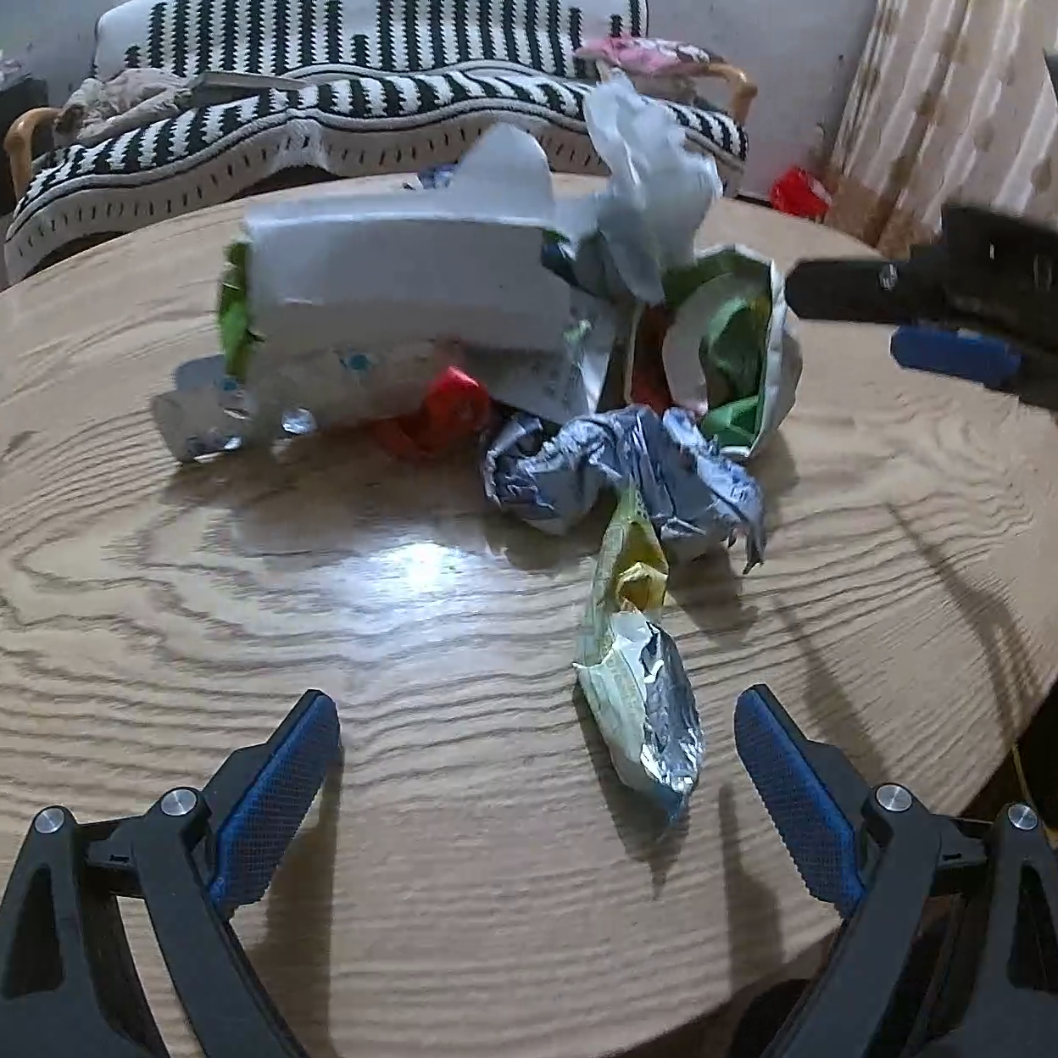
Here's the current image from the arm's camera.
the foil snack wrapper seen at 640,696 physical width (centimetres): 2.5
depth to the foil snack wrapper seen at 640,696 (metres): 0.113
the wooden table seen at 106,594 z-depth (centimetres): 12.5
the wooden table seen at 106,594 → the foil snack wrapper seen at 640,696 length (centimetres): 16.2
